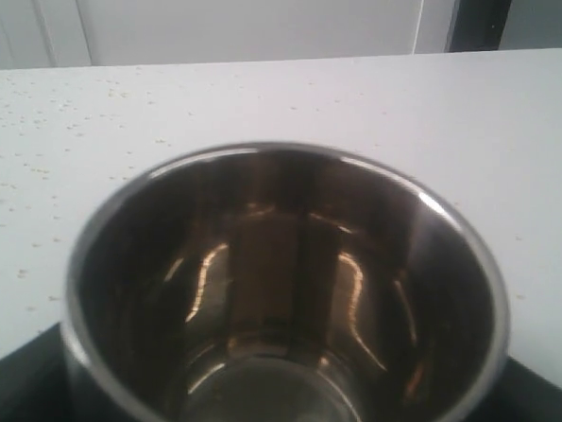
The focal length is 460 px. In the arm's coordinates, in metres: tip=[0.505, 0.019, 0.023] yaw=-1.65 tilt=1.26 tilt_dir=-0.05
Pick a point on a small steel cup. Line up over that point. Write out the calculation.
Small steel cup: at (281, 313)
Spot straight below the gripper: (277, 396)
Gap right in the image: about 0.004 m
Gap up in the image: about -0.009 m, ignoring height (the point only appears above the landing spot because of the viewpoint)
Image right, in the arm's axes = (cos(yaw), sin(yaw)) = (cos(-1.65), sin(-1.65)) = (-0.079, -0.997)
Image up, in the arm's axes = (-sin(yaw), cos(yaw)) = (0.997, -0.079)
Move = gap right * image right + gap up * image up = 0.004 * (-0.079, -0.997) + (-0.009) * (0.997, -0.079) = (-0.009, -0.003) m
Target = tip + move = (0.505, 0.019) + (-0.009, -0.003) = (0.496, 0.016) m
Length of the move = sqrt((-0.009)^2 + (-0.003)^2) = 0.009 m
Lined up already (within 0.02 m)? 0.009 < 0.02, so yes
